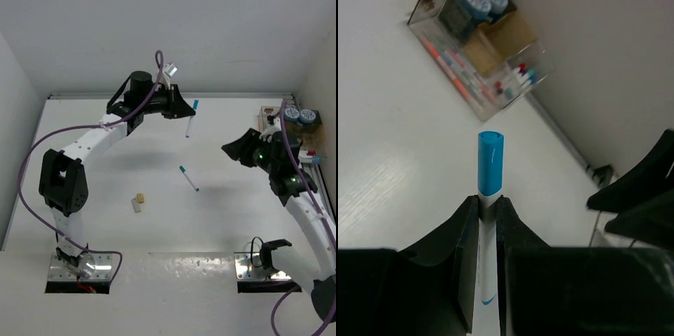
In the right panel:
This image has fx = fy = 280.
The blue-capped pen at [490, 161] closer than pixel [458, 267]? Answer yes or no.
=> no
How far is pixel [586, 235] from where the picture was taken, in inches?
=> 25.1 inches
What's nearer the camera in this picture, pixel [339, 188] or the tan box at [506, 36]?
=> pixel [339, 188]
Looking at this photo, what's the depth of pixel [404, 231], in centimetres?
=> 37.8 centimetres
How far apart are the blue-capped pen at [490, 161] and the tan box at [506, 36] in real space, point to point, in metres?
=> 0.613 metres
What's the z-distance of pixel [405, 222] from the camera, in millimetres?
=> 382 millimetres
